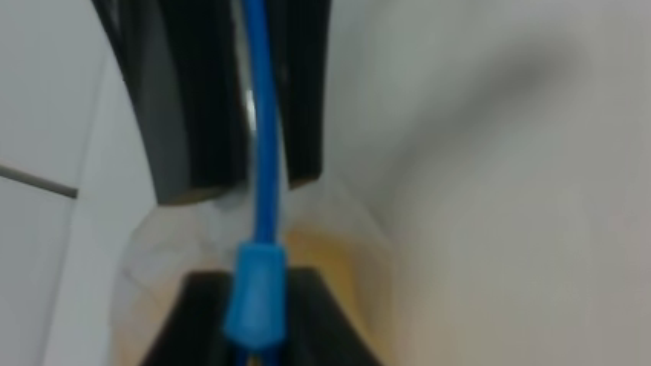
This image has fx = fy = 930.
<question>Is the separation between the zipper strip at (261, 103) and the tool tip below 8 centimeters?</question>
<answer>Yes</answer>
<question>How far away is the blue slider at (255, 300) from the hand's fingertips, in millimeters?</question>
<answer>21</answer>
